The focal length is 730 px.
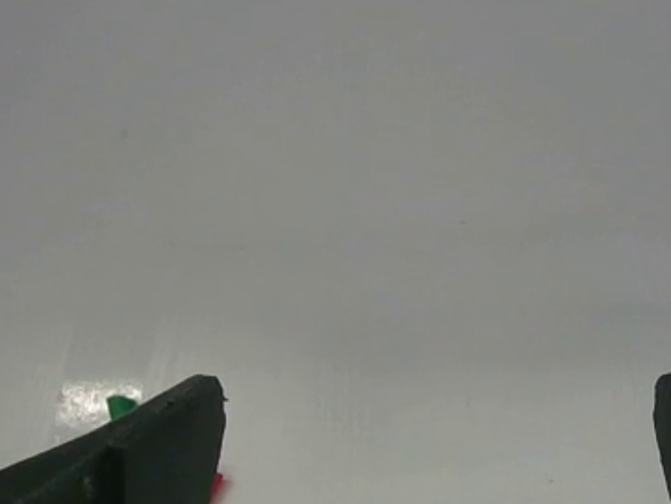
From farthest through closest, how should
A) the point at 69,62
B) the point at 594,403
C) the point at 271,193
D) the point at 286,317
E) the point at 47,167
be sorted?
the point at 69,62
the point at 47,167
the point at 271,193
the point at 286,317
the point at 594,403

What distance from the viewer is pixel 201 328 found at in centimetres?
43.5

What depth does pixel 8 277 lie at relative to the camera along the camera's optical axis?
0.47 meters

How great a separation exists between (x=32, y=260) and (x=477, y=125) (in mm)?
291

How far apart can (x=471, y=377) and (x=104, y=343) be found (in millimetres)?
213

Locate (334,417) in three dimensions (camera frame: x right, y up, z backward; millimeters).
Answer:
(0, -90, -396)

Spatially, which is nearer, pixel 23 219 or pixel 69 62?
pixel 23 219

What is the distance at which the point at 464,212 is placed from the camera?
17.56 inches

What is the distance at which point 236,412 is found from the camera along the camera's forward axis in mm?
407

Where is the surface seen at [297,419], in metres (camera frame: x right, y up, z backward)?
(-0.020, -0.092, -0.398)

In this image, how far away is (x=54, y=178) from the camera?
504 millimetres

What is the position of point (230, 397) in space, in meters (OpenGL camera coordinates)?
(-0.057, -0.081, -0.411)

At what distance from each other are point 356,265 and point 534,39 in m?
0.21

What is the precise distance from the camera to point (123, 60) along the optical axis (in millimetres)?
547

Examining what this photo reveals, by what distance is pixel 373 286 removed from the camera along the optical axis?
16.96 inches

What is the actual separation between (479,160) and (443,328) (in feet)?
0.39

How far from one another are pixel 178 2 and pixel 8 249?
21.9cm

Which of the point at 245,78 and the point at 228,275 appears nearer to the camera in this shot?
the point at 228,275

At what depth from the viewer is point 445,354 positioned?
403mm

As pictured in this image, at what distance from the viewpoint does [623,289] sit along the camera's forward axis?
1.328 ft

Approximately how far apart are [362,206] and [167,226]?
121 millimetres

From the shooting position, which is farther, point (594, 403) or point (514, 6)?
point (514, 6)

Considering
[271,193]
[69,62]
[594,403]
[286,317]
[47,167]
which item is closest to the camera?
[594,403]
